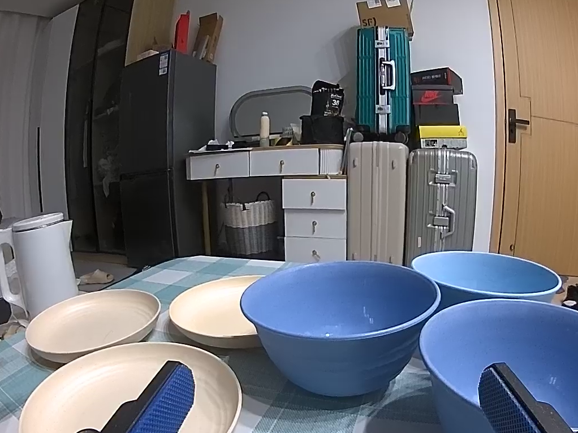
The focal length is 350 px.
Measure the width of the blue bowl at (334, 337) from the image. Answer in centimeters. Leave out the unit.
12.4

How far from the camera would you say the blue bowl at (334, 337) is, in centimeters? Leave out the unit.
23.8

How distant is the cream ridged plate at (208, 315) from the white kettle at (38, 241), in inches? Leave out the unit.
20.2

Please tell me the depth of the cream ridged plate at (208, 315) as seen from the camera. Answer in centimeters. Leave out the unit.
45.6

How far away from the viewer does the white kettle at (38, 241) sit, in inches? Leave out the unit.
22.0

